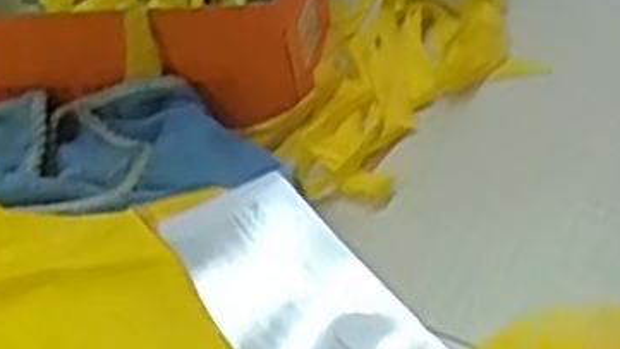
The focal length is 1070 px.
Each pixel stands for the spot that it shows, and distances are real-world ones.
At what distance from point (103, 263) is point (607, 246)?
331mm

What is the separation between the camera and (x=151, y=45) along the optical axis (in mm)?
767

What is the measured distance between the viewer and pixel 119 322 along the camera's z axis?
2.146 ft

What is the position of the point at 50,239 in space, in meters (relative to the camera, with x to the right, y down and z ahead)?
(-0.167, 0.042, 0.703)

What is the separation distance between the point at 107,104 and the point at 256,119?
11.4cm

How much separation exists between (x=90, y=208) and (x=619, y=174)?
367 millimetres

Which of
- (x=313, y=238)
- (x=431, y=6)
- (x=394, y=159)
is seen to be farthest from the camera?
(x=431, y=6)

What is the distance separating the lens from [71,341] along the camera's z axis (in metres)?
0.649

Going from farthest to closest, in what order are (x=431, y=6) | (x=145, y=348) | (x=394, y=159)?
(x=431, y=6) → (x=394, y=159) → (x=145, y=348)

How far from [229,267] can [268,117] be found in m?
0.146

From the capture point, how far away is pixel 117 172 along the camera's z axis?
30.75 inches

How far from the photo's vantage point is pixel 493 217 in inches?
28.90

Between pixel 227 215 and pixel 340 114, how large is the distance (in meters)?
0.136

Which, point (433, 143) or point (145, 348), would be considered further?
point (433, 143)

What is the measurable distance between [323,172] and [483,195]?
114mm

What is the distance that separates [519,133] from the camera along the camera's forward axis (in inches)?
30.21

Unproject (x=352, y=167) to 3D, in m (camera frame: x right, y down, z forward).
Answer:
(0.031, -0.005, 0.759)

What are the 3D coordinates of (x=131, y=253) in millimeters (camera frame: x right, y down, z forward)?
(-112, 49, 683)

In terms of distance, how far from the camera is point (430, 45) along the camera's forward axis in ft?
2.750

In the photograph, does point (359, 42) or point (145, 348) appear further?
point (359, 42)

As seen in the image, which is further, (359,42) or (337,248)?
(359,42)

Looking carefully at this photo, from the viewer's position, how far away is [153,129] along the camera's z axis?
0.790 metres

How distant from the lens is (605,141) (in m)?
0.767
